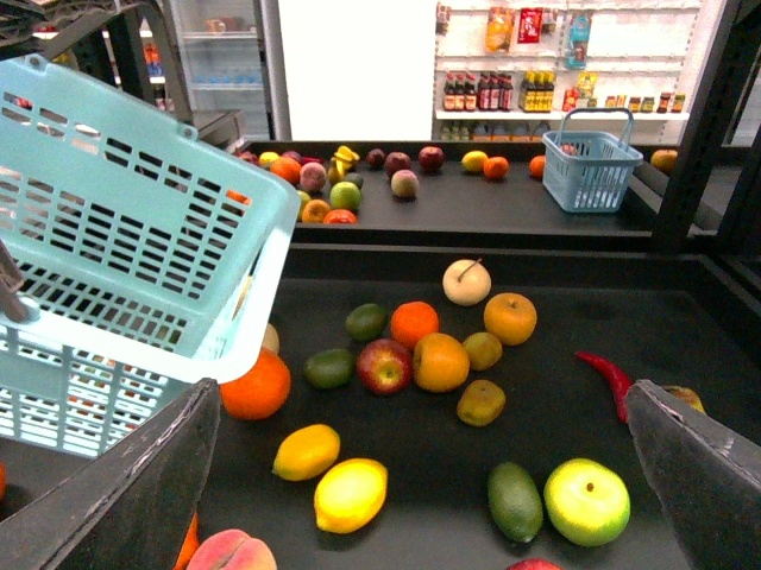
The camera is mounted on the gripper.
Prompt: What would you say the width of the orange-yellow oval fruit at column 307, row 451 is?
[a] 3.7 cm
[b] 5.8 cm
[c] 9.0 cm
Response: b

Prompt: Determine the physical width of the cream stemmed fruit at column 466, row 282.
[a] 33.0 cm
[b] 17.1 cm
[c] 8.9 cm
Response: c

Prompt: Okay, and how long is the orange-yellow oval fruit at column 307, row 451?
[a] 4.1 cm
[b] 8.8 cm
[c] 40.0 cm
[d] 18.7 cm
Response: b

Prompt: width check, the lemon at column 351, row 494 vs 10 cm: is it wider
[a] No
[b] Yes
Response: a

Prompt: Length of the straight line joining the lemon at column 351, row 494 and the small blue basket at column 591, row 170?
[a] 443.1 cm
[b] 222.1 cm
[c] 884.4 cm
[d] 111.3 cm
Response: d

